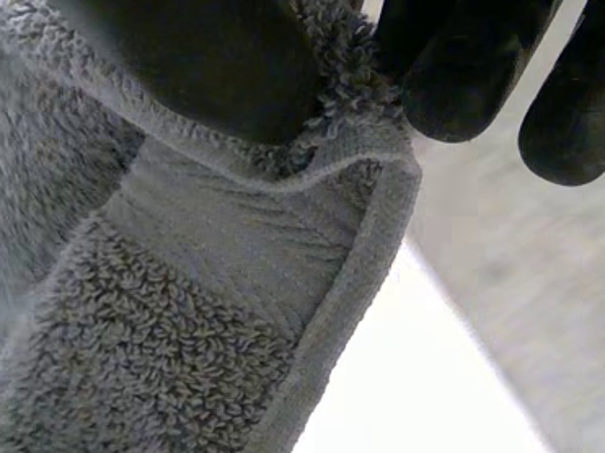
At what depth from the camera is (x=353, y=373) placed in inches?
22.47

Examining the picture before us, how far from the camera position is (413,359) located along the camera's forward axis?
2.086ft

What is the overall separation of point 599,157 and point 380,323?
1.798 ft

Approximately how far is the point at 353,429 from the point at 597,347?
285 mm

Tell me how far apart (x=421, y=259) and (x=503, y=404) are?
185mm

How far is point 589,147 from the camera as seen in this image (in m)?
0.10

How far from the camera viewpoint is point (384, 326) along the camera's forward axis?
640 millimetres

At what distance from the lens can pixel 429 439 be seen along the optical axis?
1.884 ft

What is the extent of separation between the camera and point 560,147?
0.10 m

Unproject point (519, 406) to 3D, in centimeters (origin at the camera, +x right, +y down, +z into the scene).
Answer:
(23.9, 19.8, 69.9)

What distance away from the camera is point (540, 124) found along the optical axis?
105 mm

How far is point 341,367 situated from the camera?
1.865 ft

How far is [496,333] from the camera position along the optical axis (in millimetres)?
711

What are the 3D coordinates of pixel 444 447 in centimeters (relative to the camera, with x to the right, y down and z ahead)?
(12.8, 19.9, 58.1)

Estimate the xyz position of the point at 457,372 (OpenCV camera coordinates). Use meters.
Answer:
(0.162, 0.152, 0.669)
